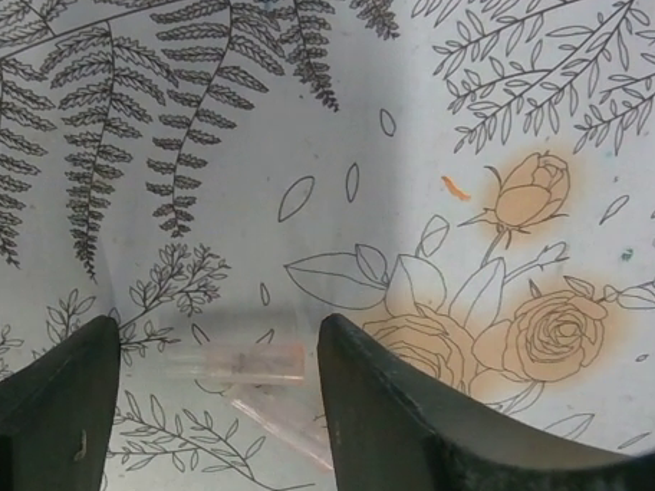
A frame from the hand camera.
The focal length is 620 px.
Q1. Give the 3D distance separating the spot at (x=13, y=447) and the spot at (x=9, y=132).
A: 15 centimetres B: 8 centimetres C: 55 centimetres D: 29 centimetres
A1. B

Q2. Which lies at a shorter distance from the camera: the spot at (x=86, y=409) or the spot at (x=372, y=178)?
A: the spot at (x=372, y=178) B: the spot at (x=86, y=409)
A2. B

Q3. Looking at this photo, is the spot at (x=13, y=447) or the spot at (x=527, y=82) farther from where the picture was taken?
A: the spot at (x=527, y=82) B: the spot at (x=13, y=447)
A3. A

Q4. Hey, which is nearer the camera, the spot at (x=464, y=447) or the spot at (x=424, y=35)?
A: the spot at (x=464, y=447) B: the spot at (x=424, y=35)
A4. A

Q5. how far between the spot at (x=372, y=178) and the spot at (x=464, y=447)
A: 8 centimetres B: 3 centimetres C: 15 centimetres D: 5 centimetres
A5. A

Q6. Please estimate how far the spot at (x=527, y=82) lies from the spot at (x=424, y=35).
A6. 3 centimetres

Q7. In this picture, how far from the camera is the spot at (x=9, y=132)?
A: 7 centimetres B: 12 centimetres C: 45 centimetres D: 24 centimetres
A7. B

